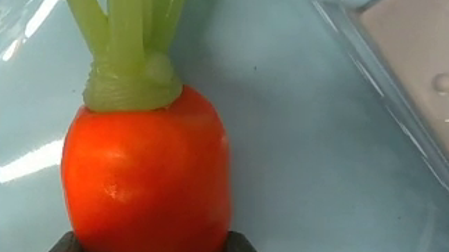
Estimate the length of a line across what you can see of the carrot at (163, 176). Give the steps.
Actual span ≈ 3.8 cm
Opposite edges: (63, 183), (228, 173)
Span in the image = √((228 - 63)² + (183 - 173)²) = 165 px
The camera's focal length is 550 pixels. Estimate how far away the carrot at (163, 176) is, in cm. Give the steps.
Depth = focal length · actual span / span in the image = 550 · 3.8 / 165 = 12.7 cm
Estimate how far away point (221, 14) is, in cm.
13.4
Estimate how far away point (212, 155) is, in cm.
12.3
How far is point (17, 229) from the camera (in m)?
0.172
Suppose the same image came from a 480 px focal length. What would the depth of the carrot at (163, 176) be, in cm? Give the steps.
Depth = focal length · actual span / span in the image = 480 · 3.8 / 165 = 11.1 cm
